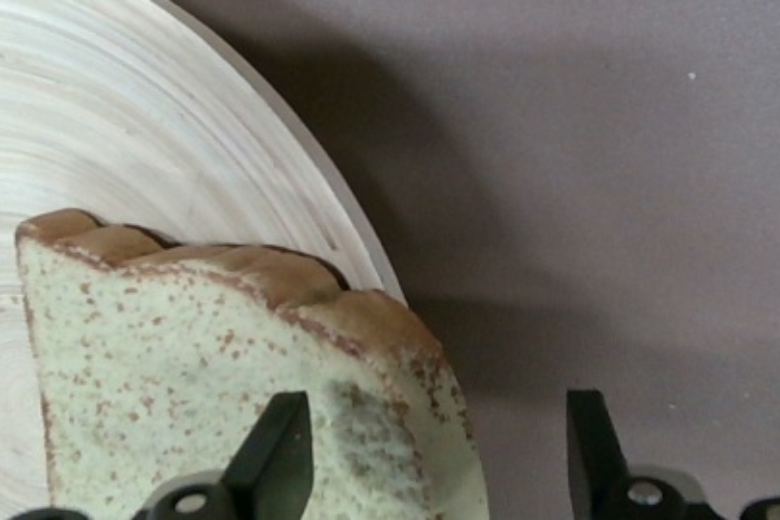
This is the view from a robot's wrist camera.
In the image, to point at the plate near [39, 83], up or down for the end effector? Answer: up
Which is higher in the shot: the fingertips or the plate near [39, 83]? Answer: the plate near [39, 83]
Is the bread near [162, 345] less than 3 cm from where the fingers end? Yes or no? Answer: no
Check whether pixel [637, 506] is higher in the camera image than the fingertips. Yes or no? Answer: no
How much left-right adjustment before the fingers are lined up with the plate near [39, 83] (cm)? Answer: 11 to the left
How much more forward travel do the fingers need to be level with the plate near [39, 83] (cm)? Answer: 4
